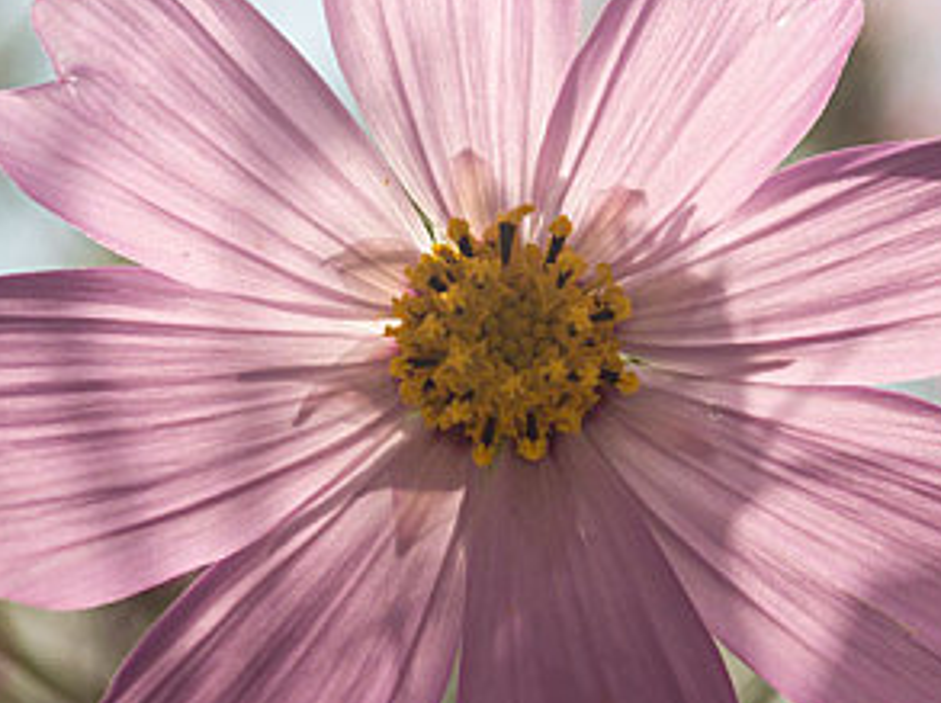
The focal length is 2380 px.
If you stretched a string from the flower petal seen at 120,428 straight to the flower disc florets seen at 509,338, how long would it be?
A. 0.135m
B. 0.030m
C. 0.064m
B.
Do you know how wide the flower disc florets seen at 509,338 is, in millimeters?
15mm
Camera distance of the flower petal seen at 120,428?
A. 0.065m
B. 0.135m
B.
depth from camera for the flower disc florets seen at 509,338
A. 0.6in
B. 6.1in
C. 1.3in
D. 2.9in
B.
